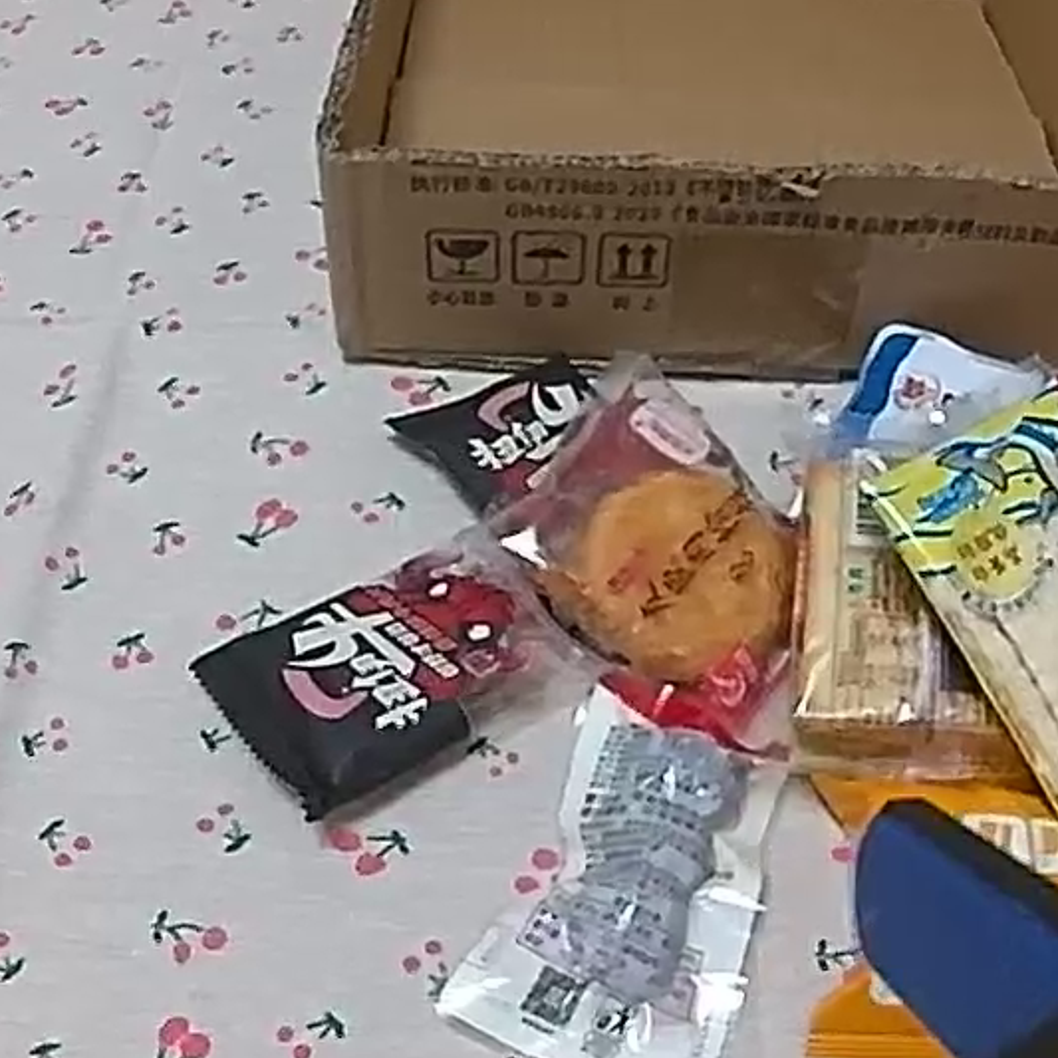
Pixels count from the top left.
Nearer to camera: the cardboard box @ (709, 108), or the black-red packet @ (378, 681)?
black-red packet
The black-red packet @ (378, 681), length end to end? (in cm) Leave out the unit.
8.3
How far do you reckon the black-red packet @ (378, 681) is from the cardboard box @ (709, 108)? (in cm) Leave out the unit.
28.2
